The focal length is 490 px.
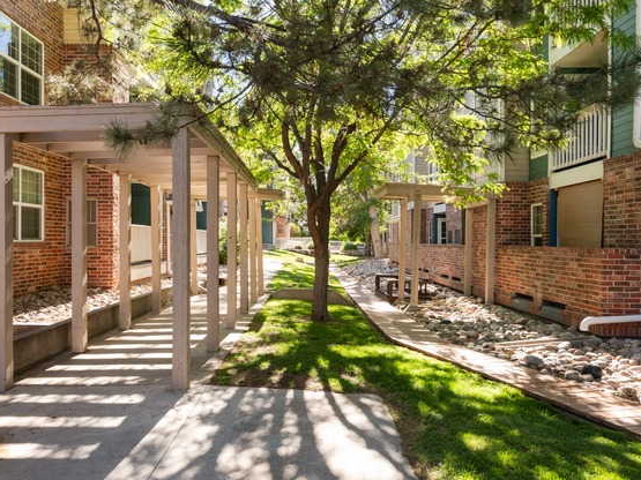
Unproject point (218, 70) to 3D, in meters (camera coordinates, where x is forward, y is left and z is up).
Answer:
(4.86, 1.00, 1.67)

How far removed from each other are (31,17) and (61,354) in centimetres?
768

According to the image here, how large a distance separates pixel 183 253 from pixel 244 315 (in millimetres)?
4887

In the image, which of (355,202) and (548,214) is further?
(355,202)

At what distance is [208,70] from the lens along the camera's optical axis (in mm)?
4218

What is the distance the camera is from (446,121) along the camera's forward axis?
573 centimetres

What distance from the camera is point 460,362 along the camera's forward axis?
5975 millimetres

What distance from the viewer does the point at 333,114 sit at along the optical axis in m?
4.26

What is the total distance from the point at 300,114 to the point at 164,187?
19.8 feet

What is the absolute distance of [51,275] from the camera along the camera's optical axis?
35.3 feet

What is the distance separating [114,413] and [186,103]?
2.75m

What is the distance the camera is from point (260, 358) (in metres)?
6.07

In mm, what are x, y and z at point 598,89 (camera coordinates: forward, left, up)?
(4805, -2688, 1456)

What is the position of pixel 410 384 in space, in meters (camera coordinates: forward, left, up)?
(5.06, -0.92, -1.48)

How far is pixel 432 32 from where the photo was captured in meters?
5.62

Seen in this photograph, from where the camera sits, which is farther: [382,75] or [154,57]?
[154,57]

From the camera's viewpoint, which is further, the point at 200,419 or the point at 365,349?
the point at 365,349

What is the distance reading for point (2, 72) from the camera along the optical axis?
30.7 feet

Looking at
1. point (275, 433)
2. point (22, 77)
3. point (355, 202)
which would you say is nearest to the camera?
point (275, 433)

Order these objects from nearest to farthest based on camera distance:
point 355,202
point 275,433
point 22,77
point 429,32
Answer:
1. point 275,433
2. point 429,32
3. point 22,77
4. point 355,202

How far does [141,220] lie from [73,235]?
37.1 ft

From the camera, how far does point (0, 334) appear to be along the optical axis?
4.68 meters

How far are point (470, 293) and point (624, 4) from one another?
8490mm
